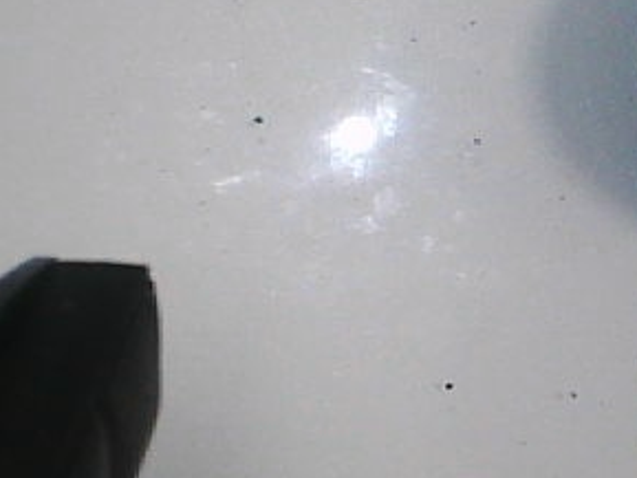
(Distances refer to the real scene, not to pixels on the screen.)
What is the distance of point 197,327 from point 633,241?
14.4 cm

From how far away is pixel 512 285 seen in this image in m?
0.350

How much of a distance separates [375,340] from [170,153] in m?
0.099

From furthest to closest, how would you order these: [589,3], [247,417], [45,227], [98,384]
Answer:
[589,3] > [45,227] > [247,417] > [98,384]

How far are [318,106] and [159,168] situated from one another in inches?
2.32

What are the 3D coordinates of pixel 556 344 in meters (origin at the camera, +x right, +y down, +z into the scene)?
(0.074, 0.033, 0.340)

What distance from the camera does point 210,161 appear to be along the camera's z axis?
379 mm

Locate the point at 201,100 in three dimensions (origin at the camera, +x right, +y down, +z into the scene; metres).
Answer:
(-0.042, -0.050, 0.390)

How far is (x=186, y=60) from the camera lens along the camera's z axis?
0.399m

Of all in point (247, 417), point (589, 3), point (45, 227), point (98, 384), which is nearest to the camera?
point (98, 384)

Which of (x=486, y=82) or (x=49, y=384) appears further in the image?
(x=486, y=82)

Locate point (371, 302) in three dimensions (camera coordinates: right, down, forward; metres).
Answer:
(0.017, 0.020, 0.351)

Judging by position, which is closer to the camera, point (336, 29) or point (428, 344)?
point (428, 344)

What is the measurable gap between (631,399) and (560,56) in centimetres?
12.9

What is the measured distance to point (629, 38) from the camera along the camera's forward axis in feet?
1.279

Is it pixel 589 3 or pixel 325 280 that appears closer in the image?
pixel 325 280

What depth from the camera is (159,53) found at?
401mm

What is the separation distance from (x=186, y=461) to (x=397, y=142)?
125 millimetres

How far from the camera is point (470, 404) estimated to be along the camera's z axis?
1.096 ft

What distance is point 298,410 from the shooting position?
1.110 ft

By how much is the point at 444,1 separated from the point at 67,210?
0.512ft

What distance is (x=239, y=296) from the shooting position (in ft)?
1.167

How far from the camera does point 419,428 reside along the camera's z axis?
0.333 meters
